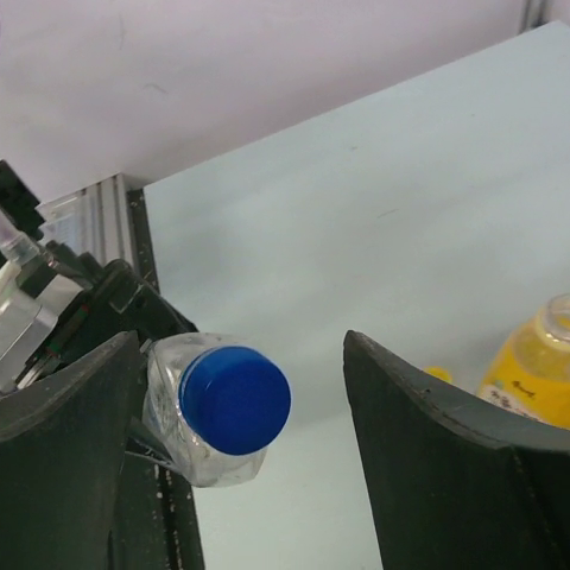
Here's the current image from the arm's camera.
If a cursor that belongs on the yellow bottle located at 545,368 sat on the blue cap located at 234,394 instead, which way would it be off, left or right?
left

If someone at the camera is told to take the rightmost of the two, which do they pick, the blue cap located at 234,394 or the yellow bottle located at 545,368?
the yellow bottle

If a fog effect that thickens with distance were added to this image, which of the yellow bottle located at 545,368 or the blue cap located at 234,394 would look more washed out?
the yellow bottle

